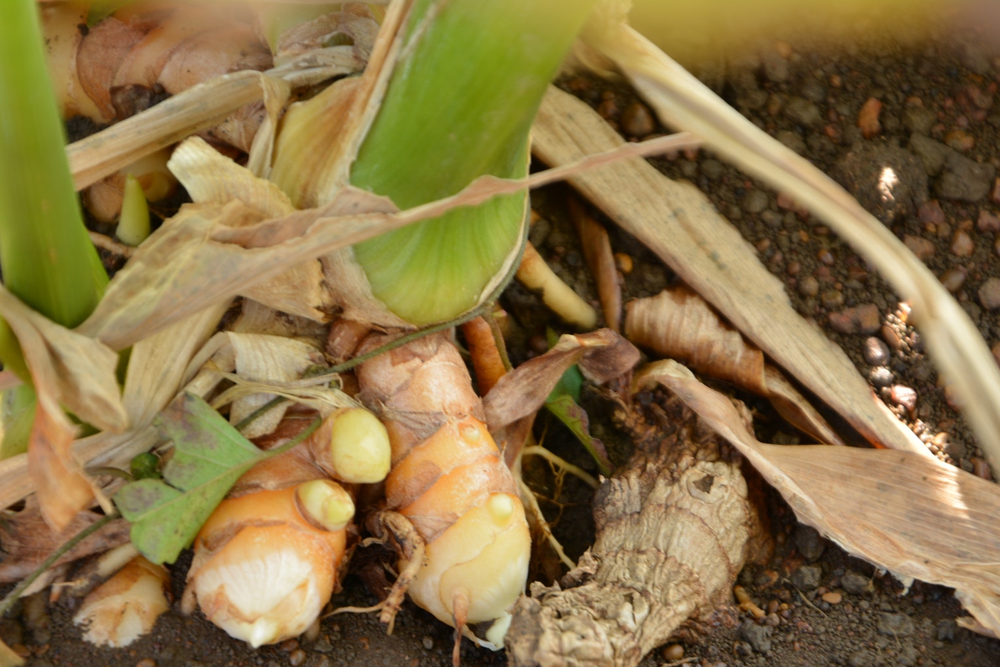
Along the camera's viewing axis, the dried brown leaf blade located at <712, 261> is 13.3 inches out.
Of pixel <733, 249> and the green leaf with spots located at <185, 480>, the one farther from the camera is pixel <733, 249>.
The estimated distance from pixel <604, 252> to the dried brown leaf blade located at <712, 261> is 1.1 inches.
Given pixel <40, 182> and the yellow ginger root located at <448, 485>, the farther one from the lens is the yellow ginger root located at <448, 485>.
The camera's distance to pixel <483, 225> comes out to 11.5 inches.
The distance from the green leaf with spots located at <185, 480> to pixel <733, 249> is 5.9 inches.
